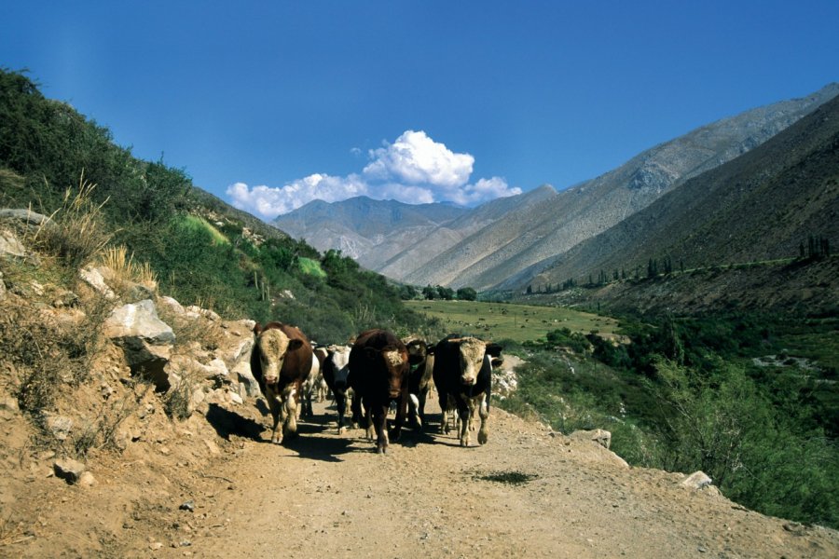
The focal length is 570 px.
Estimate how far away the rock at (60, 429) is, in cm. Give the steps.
Opposite edges: (45, 424), (72, 424)
True size: about 30.8 cm
Apparent size = 72 - 45 = 27 px
Distance = focal length * true size / apparent size = 570 * 30.8 / 27 = 650.2 cm
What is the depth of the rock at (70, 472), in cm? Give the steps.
Opposite edges: (53, 470), (85, 470)
True size: about 34.4 cm
Apparent size = 85 - 53 = 32 px
Distance = focal length * true size / apparent size = 570 * 34.4 / 32 = 612.8 cm
